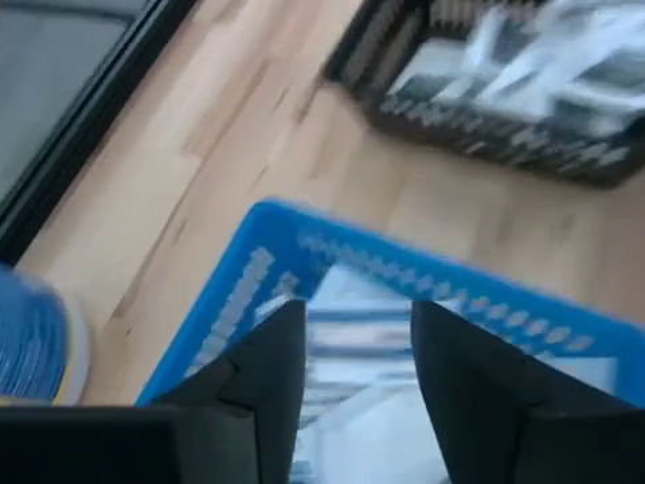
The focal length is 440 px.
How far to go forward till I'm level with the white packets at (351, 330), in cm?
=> Around 7.0 cm to go.
